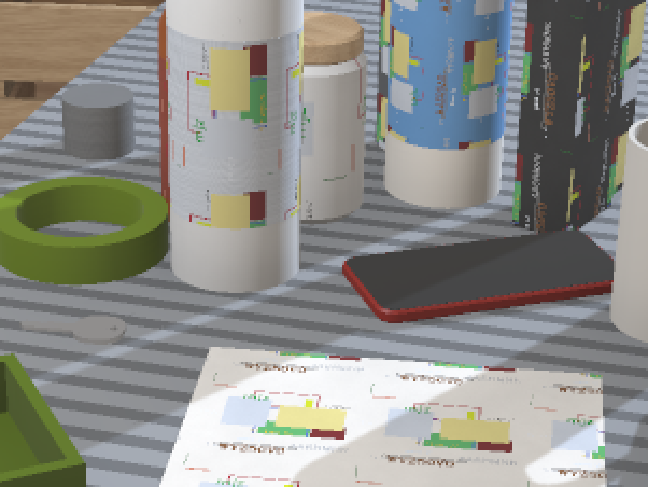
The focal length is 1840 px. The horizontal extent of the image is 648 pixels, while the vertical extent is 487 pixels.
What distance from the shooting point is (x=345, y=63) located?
110.2cm

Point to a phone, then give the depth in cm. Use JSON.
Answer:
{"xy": [481, 274], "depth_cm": 106.1}

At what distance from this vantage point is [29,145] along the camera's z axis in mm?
1249

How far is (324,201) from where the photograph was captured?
112.8 cm

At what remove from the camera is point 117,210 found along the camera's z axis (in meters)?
1.130

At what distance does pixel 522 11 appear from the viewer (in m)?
1.541
